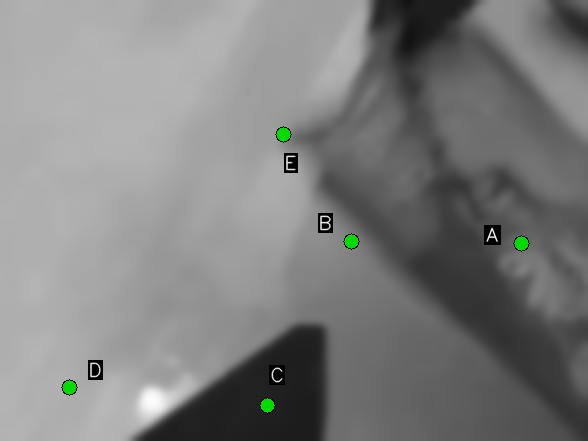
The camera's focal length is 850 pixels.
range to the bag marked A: 15.6 centimetres.
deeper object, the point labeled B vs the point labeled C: The point labeled B.
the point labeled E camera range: 28.4 centimetres.
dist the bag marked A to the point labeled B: 10.4 centimetres.
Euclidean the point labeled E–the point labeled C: 20.8 centimetres.
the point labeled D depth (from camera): 20.6 centimetres.
